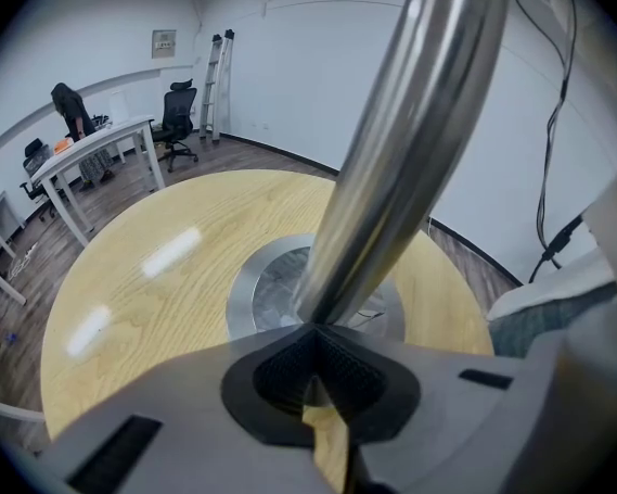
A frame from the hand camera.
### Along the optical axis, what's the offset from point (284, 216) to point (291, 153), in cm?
It's 202.9 centimeters farther away.

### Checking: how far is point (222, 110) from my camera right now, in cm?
I'd say 229.1 centimeters.

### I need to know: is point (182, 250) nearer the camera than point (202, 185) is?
Yes

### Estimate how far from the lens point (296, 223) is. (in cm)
Roughly 24.8 centimeters.

